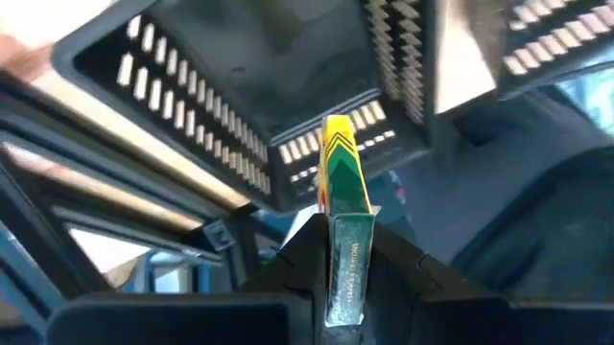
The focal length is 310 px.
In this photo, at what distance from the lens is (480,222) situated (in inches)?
22.51

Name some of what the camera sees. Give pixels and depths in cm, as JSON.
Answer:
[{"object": "yellow packet", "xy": [342, 182], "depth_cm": 9.1}]

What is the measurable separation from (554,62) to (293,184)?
0.164 metres

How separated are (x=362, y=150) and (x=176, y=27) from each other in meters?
0.123

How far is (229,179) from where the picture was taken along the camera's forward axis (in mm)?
171

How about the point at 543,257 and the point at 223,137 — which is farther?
the point at 543,257

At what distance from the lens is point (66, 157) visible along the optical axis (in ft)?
0.546

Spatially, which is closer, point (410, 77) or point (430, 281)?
point (430, 281)

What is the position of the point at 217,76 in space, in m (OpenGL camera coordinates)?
(-0.050, 0.054, -0.169)

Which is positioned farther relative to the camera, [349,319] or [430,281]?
[349,319]

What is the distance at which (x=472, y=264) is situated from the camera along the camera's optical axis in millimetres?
561

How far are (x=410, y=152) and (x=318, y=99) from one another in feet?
0.221

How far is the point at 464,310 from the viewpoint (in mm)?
42

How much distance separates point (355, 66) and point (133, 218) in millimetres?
200

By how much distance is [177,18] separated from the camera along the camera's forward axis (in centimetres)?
13.7

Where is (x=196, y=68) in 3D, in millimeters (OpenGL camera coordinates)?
(-58, 55, -159)

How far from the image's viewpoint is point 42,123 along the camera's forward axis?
14.6 cm

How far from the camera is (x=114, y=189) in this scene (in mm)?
216
